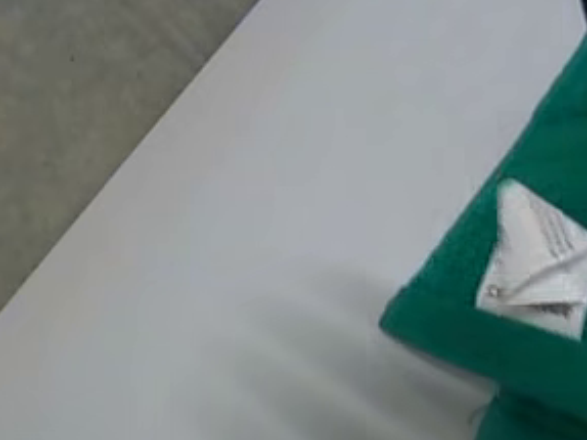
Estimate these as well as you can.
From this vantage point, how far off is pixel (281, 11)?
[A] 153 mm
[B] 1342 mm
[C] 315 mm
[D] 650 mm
D

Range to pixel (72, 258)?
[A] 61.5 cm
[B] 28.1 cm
A

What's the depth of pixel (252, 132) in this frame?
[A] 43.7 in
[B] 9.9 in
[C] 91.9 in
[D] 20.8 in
D

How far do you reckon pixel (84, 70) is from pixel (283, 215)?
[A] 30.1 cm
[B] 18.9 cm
A

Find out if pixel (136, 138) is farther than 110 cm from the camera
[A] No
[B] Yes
A

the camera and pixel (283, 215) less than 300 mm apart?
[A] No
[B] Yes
A

